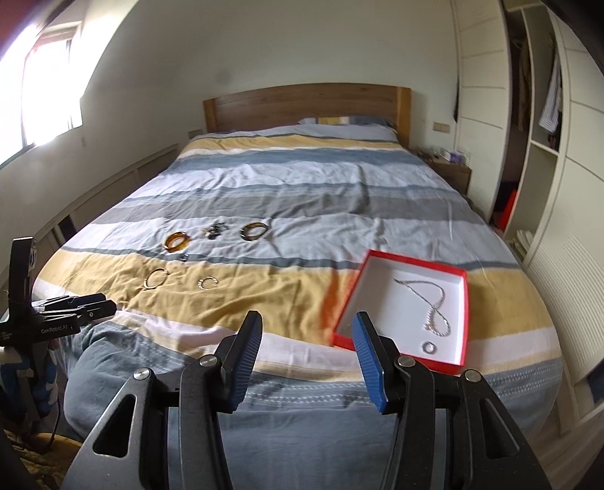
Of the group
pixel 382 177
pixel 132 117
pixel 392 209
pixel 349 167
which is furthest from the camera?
pixel 132 117

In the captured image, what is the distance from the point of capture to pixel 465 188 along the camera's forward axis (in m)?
1.559

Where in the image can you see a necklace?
[430, 301]

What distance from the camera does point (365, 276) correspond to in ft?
1.458

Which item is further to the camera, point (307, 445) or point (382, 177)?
point (382, 177)

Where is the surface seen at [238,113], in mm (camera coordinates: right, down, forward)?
(-627, -1308, 1765)

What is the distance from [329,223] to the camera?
1.945 feet

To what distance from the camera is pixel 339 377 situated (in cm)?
29.4

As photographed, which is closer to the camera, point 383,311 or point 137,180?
point 383,311

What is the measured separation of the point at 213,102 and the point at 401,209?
2.056 m

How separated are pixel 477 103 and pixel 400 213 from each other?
1584 millimetres

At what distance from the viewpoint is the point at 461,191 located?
1.579m

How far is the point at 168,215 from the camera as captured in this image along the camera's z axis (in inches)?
28.53

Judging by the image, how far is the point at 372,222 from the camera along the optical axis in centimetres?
58.8

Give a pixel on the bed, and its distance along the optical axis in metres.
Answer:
(302, 188), 0.809 metres

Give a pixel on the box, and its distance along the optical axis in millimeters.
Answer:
(458,320), 336 millimeters

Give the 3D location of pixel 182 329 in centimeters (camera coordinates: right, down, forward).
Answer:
(-22.3, 12.9, 35.8)

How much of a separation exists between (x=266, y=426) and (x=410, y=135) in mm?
2214

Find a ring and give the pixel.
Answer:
(429,347)

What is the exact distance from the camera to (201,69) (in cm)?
151.6

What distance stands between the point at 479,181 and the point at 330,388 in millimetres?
1850
